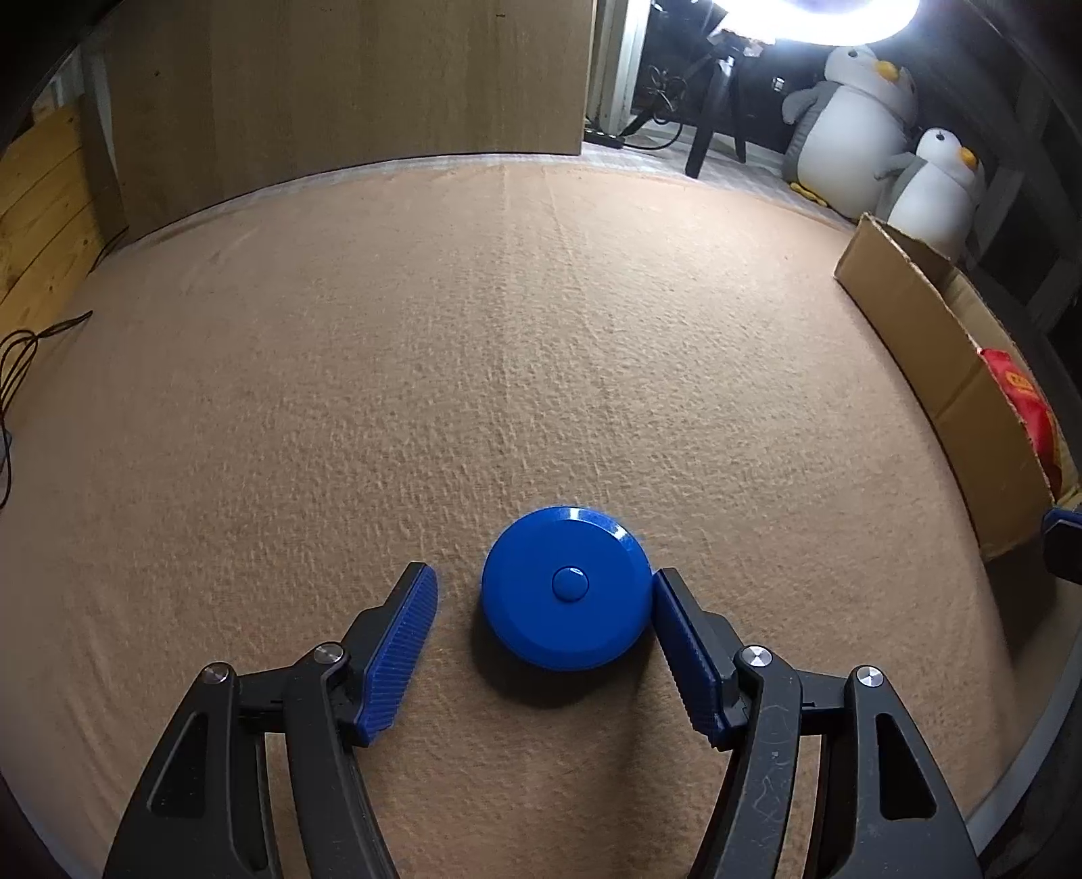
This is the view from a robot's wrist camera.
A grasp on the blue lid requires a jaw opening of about 47 mm.
